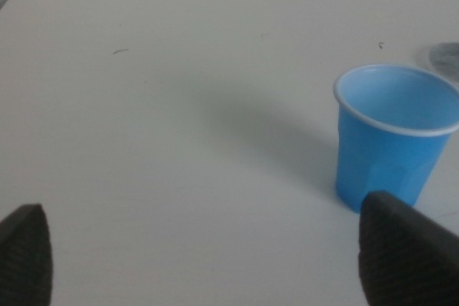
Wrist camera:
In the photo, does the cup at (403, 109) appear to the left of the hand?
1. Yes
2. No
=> 2.
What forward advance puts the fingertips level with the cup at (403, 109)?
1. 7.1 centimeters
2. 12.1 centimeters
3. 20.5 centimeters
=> 3.
